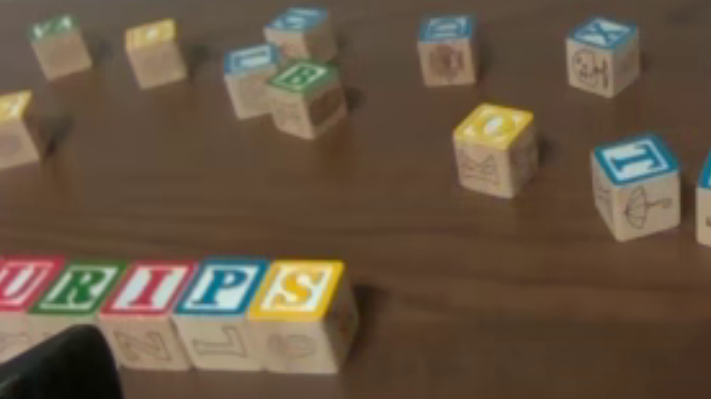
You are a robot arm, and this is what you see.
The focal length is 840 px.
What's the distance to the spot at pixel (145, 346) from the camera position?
35.2 centimetres
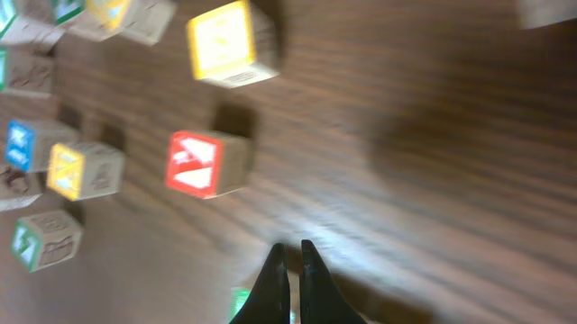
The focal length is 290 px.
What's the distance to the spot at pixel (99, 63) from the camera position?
21.2 centimetres
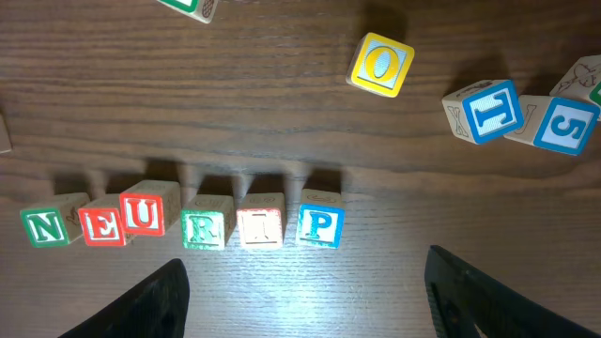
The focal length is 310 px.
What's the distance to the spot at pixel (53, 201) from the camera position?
22.7 centimetres
